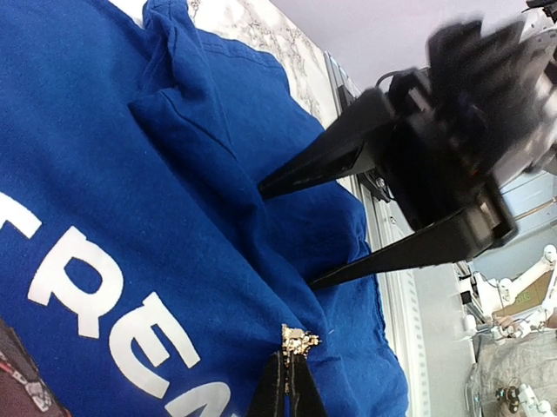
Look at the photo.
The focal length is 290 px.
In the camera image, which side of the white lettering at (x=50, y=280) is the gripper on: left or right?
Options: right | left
right
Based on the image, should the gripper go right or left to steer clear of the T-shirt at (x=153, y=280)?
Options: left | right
right
